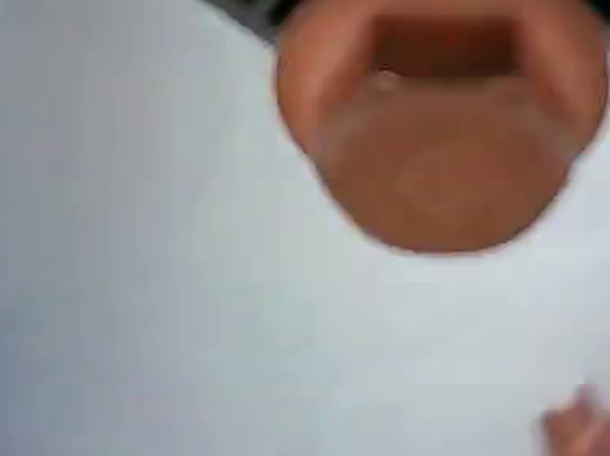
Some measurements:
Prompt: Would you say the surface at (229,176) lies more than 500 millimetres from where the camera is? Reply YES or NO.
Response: NO

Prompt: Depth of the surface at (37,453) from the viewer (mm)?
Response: 245

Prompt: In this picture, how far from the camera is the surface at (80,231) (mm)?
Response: 239

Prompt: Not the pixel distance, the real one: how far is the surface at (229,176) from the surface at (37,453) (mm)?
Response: 116

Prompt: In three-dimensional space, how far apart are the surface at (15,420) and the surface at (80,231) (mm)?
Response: 69

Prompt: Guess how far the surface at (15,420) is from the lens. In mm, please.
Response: 242

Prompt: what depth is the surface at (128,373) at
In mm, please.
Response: 249

